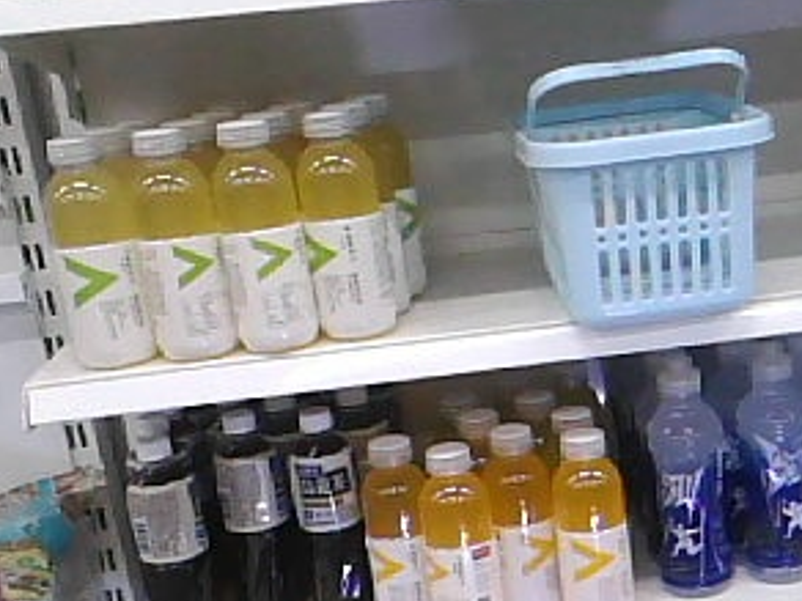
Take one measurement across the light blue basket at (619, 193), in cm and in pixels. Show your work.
Actual span ~ 18.2 cm
Opposite edges: (532, 205), (756, 175)
Span in the image = sqrt((756 - 532)**2 + (205 - 175)**2) = 226 px
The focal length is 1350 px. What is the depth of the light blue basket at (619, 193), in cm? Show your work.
Distance from the camera = focal length * actual span / span in the image = 1350 * 18.2 / 226 = 108.7 cm
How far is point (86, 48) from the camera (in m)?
1.346
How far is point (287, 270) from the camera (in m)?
1.098
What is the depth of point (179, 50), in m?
1.368
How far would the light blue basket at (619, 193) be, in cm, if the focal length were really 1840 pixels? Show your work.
Distance from the camera = focal length * actual span / span in the image = 1840 * 18.2 / 226 = 148.2 cm
